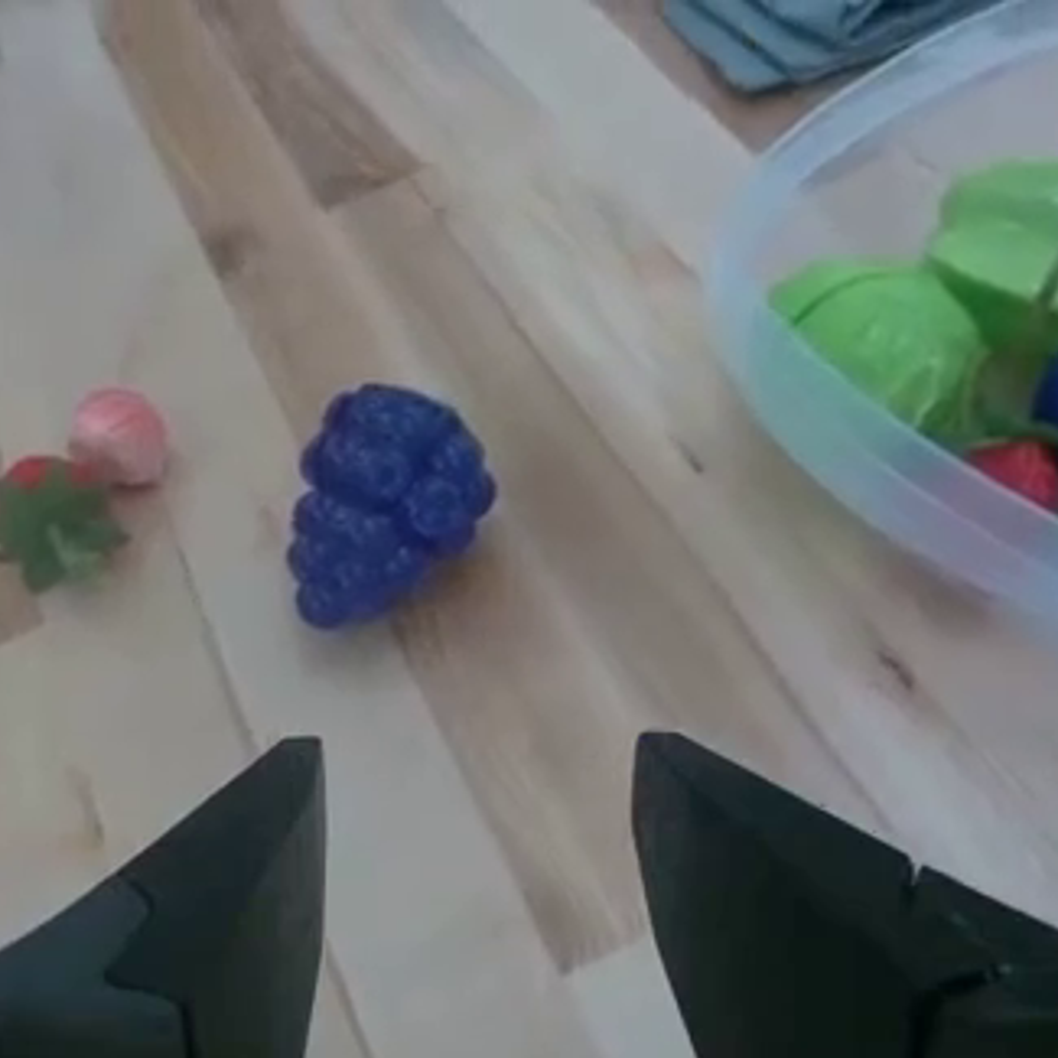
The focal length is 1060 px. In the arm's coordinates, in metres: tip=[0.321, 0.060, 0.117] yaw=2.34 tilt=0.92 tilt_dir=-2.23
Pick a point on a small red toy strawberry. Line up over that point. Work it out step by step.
Small red toy strawberry: pixel (47, 522)
Going straight down, the gripper lands at: (548, 1008)
Gap right in the image ≈ -0.125 m
Gap up in the image ≈ 0.125 m
Image right, in the arm's axes = (cos(yaw), sin(yaw)) = (cos(2.34), sin(2.34)) = (-0.696, 0.718)
Image up, in the arm's axes = (-sin(yaw), cos(yaw)) = (-0.718, -0.696)
Move = gap right × image right + gap up × image up = -0.125 × (-0.696, 0.718) + 0.125 × (-0.718, -0.696) = (-0.003, -0.177) m
Goal = tip + move = (0.321, 0.060) + (-0.003, -0.177) = (0.318, -0.117) m
Length of the move = √((-0.003)² + (-0.177)²) = 0.177 m
Lined up to begin with (within 0.02 m)? 0.177 ≥ 0.02, so no
